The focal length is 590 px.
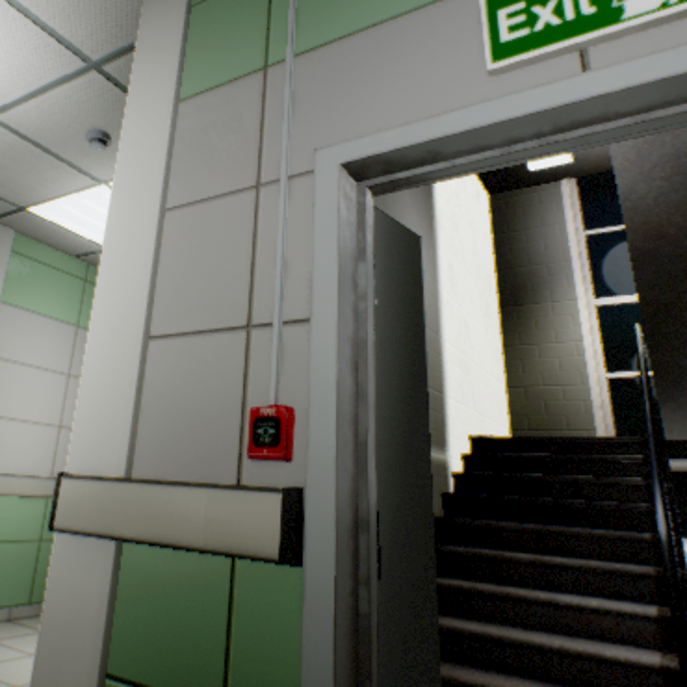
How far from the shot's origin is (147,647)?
5.75ft

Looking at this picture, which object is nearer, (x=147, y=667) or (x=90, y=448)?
(x=147, y=667)

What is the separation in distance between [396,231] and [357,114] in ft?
1.56

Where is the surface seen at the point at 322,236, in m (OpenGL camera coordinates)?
(-0.07, 0.33, -1.77)

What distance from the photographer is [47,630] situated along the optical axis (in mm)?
1887

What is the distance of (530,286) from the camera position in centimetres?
784

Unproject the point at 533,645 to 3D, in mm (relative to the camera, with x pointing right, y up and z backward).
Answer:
(919, -1488, -3461)

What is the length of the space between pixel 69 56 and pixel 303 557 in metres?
2.80

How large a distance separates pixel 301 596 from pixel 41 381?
4.65m

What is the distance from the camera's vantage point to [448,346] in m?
5.71

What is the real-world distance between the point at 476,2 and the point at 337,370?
1.18 m

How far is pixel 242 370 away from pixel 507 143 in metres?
1.02

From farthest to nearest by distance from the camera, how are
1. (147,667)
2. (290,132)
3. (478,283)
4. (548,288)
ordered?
(548,288) > (478,283) > (290,132) > (147,667)

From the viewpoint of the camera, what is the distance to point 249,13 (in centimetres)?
219

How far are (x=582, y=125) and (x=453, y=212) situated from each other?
16.3ft

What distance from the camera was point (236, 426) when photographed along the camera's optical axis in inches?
70.4

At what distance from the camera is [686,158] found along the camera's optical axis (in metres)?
3.51

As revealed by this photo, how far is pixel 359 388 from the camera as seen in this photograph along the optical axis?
1.77m

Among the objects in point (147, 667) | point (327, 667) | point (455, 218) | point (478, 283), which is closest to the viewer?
point (327, 667)

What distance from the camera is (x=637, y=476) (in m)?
5.08

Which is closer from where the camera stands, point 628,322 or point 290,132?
point 290,132

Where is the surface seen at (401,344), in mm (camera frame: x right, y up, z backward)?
(184, 10, -2086)

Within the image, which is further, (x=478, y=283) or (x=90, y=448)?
(x=478, y=283)
